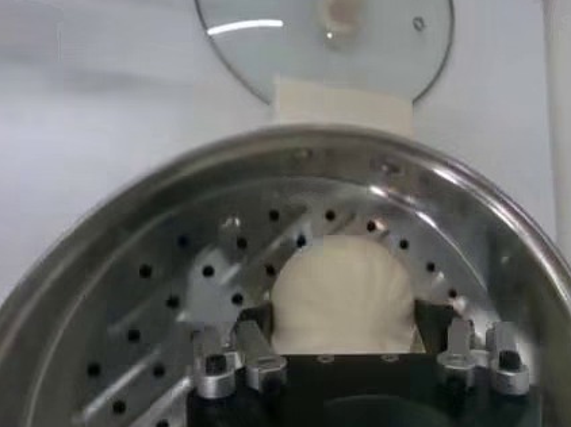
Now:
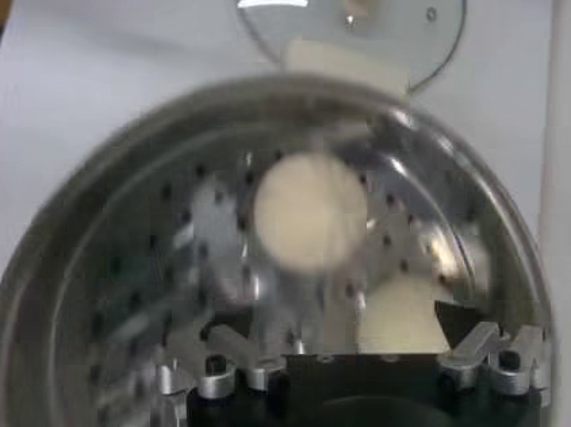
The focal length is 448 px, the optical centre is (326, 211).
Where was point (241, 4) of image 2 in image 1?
[211, 31]
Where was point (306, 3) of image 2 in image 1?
[282, 23]
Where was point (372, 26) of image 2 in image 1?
[355, 39]
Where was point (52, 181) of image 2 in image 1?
[18, 253]
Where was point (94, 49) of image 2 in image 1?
[53, 99]
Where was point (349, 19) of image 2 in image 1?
[329, 36]
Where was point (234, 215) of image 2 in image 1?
[228, 287]
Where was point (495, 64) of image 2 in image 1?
[491, 69]
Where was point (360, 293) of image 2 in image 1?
hidden
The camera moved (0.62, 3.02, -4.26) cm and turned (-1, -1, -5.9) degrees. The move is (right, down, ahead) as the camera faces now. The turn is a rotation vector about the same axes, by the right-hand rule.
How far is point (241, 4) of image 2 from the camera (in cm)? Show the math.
Match in image 1: (211, 31)
Lens distortion: small
Without the rotation = (211, 31) rotated by (1, 1, 5.9) degrees = (238, 12)
Shift in y = 12 - 4 = 8 px, too small to triangulate
Depth by eye ≈ 47.8 cm
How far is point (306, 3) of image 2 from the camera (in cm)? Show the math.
Match in image 1: (282, 23)
Lens distortion: small
Without the rotation = (282, 23) rotated by (1, 1, 5.9) degrees = (310, 11)
Shift in y = 11 - 3 = 8 px, too small to triangulate
Depth by eye ≈ 49.6 cm
